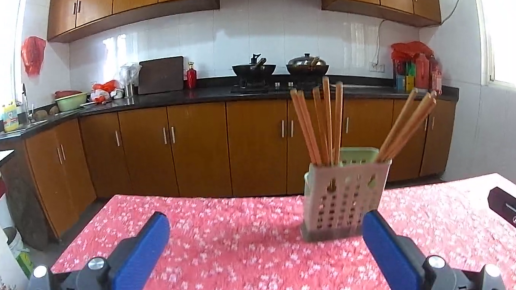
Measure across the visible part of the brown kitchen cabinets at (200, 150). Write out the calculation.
Actual size ≈ 37.6 cm
Endpoints: (172, 153), (228, 148)
Apparent size = √((228 − 172)² + (153 − 148)²) = 56 px
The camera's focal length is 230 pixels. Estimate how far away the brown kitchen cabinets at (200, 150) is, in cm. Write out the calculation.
Distance = focal length × actual size / apparent size = 230 × 37.6 / 56 = 154.4 cm
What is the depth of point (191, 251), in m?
0.35
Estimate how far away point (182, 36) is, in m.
1.75
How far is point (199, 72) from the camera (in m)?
1.86
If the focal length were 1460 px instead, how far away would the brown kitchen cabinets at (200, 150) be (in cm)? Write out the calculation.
Distance = focal length × actual size / apparent size = 1460 × 37.6 / 56 = 980.3 cm
